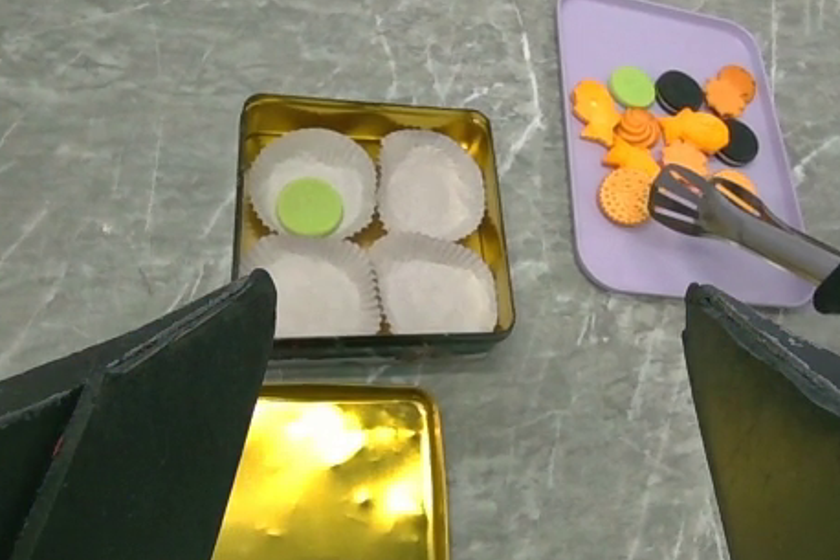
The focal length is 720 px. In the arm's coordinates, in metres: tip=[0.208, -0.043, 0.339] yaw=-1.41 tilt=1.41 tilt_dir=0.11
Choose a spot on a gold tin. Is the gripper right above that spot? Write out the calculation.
Gold tin: pixel (362, 112)
Spot straight below the gripper: (313, 502)
Offset right in the picture ≈ -0.007 m, ignoring height (the point only appears right of the landing spot because of the viewpoint)
Offset up in the picture ≈ 0.250 m
Picture right, in the arm's axes = (cos(yaw), sin(yaw)) = (cos(-1.41), sin(-1.41)) = (0.160, -0.987)
Picture up, in the arm's axes = (-sin(yaw), cos(yaw)) = (0.987, 0.160)
Move = offset right * picture right + offset up * picture up = -0.007 * (0.160, -0.987) + 0.250 * (0.987, 0.160) = (0.246, 0.047) m
Goal = tip + move = (0.208, -0.043) + (0.246, 0.047) = (0.454, 0.004) m
Distance to move = sqrt(0.246^2 + 0.047^2) = 0.250 m
Lined up (within 0.02 m)? 0.250 >= 0.02, so no
